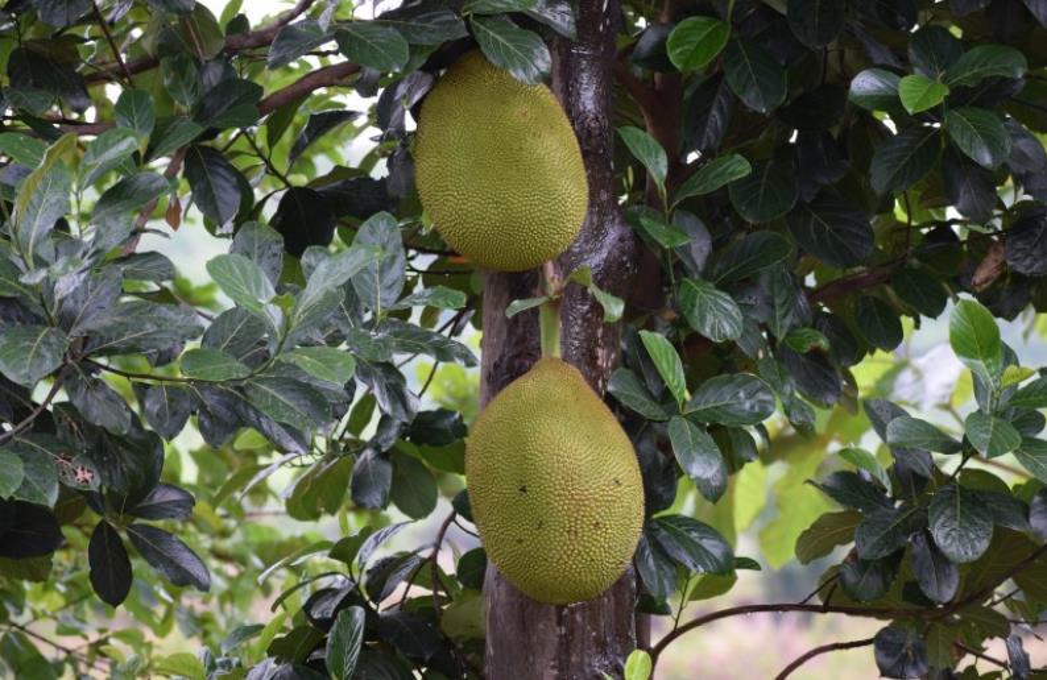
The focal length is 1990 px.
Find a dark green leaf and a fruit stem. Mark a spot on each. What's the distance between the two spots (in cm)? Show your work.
Dark green leaf: at (698, 457), depth ≈ 285.6 cm
Fruit stem: at (550, 314), depth ≈ 292.0 cm
Gap across the image ≈ 29.7 cm
Depth gap = 292.0 − 285.6 = 6.4 cm
Straight-line distance = √(gap across the image² + depth gap²) = √(29.7² + 6.4²) = 30.4 cm
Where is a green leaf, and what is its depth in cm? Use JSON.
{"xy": [832, 231], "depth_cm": 317.6}
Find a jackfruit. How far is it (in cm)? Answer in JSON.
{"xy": [555, 485], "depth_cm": 271.3}
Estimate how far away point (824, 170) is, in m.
3.174
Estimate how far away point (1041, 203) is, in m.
3.220
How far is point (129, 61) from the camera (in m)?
3.368
